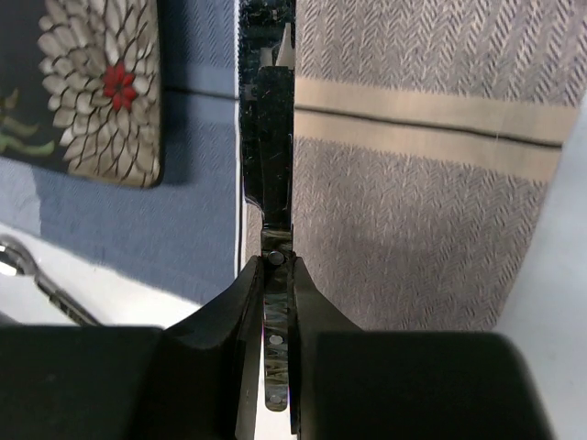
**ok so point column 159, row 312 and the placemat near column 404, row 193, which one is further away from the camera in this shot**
Point column 159, row 312

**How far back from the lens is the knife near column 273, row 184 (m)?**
0.121 meters

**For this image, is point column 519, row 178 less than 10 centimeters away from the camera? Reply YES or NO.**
NO

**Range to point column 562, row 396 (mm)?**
173 millimeters

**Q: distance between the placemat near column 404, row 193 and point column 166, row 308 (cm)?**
20.8 centimeters

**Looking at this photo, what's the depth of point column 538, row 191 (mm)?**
146 millimeters

